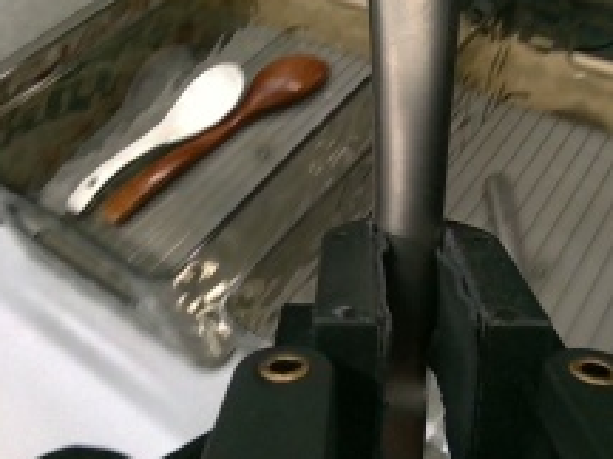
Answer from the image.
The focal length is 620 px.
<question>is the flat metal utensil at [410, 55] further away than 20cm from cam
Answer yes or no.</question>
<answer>No.</answer>
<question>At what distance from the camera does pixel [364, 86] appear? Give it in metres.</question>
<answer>Roughly 0.296m.</answer>
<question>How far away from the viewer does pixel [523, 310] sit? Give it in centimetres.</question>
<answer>Pixel [523, 310] sits about 7.3cm away.</answer>
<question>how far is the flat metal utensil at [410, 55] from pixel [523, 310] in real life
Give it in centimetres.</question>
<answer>approx 4.0cm</answer>
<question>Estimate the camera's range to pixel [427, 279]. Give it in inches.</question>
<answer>About 3.7in from the camera.</answer>
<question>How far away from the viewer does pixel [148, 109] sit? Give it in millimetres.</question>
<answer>The camera is 402mm from pixel [148, 109].</answer>
